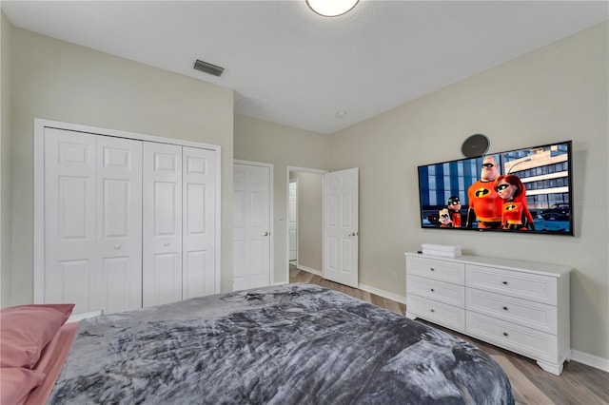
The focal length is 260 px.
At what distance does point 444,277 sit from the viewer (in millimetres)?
2756

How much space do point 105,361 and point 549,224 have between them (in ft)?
10.7

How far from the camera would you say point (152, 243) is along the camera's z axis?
2.72 metres

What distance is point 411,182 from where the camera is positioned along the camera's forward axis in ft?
11.7

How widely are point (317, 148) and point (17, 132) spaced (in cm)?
387

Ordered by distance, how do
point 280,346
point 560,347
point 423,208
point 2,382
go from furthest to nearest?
point 423,208 > point 560,347 > point 280,346 > point 2,382

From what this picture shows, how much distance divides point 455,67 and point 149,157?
11.0 ft

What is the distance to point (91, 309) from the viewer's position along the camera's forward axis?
7.96ft

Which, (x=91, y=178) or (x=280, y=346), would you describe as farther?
(x=91, y=178)

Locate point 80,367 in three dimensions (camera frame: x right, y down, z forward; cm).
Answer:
(-87, 64, 101)

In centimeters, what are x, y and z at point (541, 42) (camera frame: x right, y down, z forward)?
(215, -145, 236)

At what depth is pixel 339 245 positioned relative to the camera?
184 inches

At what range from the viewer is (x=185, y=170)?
9.59 feet

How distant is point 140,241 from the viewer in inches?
104

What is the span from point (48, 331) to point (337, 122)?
13.6ft

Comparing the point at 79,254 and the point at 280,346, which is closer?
the point at 280,346

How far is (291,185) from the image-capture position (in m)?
7.09

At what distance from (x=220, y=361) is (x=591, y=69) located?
3435 millimetres

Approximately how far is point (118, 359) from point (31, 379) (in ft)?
0.82

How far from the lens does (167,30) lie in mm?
2236

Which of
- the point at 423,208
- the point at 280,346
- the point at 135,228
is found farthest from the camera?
the point at 423,208

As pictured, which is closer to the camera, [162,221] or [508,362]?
[508,362]

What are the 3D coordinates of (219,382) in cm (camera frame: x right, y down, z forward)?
(-31, 65, 94)
